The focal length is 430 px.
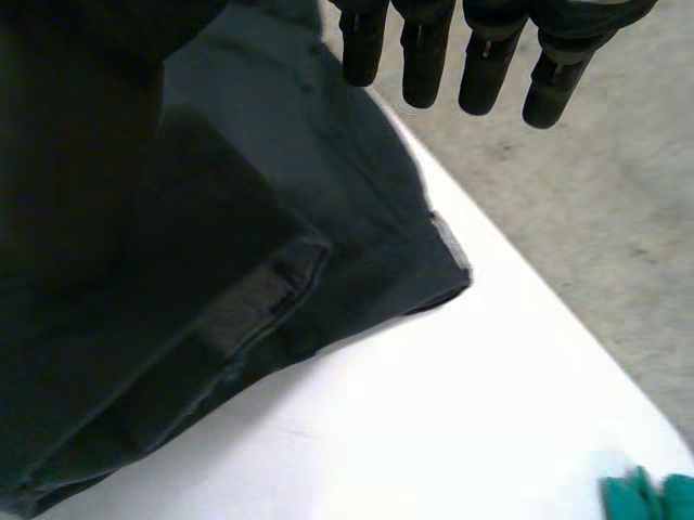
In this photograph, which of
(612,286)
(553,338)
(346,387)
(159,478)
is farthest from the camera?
(612,286)

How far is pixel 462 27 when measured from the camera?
54.0 cm

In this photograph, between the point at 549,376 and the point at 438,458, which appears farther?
the point at 549,376

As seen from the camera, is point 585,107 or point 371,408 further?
point 585,107

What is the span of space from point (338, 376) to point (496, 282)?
0.920 ft

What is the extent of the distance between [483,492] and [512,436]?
0.063 metres

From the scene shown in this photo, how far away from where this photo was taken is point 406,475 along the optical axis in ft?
0.666

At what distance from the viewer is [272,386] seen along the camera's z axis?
18.7 cm

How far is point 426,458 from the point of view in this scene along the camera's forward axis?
0.716 feet

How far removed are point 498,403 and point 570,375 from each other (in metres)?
0.170

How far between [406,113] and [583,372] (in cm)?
39.7

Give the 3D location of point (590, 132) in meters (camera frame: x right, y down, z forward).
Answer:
(0.294, -0.147, 0.504)

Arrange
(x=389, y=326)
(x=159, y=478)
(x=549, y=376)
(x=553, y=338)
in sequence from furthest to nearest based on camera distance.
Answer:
(x=553, y=338)
(x=549, y=376)
(x=389, y=326)
(x=159, y=478)

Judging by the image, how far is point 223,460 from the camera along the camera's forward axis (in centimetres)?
15.4

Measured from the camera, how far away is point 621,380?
1.708 ft

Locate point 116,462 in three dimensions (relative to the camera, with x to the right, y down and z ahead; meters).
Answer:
(-0.071, 0.064, 0.132)

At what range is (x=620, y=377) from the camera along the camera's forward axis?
1.731ft

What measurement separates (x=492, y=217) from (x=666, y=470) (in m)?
0.334

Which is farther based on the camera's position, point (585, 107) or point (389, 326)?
point (585, 107)

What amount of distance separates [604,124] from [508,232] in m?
0.169

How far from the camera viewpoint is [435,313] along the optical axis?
0.316 m

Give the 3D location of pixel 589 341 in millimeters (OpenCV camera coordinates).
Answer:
(310, 108, 534)

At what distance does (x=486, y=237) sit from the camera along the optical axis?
1.708ft
